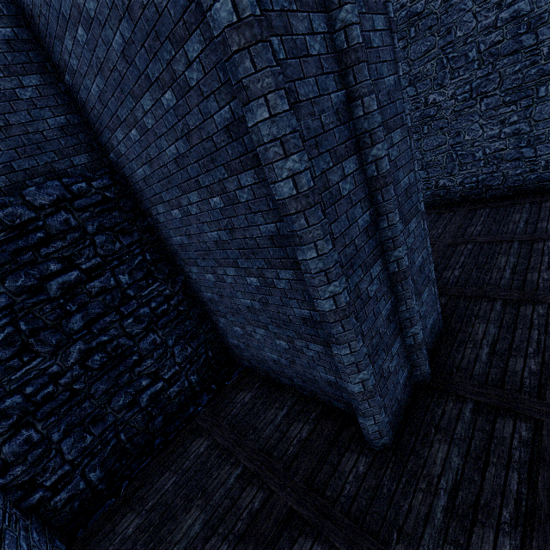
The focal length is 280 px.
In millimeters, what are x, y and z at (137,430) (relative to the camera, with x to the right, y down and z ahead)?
(-3125, 3514, 6230)

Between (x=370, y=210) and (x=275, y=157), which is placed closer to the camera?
(x=275, y=157)

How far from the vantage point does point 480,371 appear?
16.8 ft

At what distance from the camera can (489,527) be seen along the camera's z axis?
11.0 ft

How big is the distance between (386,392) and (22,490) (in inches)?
256

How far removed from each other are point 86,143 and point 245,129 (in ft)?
15.4

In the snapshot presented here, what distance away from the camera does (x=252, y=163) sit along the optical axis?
3461mm

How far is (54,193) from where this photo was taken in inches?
210

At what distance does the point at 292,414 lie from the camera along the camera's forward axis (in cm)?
579

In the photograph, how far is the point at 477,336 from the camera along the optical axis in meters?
5.79

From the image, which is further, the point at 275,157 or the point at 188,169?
the point at 188,169

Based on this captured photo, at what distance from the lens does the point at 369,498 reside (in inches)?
160

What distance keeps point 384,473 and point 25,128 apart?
879 cm

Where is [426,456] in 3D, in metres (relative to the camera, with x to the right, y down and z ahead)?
(2.35, 2.81, 4.25)

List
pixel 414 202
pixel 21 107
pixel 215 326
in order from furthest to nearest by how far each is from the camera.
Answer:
pixel 215 326 → pixel 21 107 → pixel 414 202

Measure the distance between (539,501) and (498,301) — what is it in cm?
422

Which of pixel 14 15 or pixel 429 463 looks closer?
pixel 429 463

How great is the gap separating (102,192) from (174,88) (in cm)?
341

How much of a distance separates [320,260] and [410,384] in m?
3.50

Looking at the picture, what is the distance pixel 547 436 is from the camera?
3891mm

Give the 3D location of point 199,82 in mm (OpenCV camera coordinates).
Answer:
(-903, -2316, 3301)

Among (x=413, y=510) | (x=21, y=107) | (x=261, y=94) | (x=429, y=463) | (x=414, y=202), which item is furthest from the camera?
(x=21, y=107)

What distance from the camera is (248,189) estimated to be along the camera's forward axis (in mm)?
3754
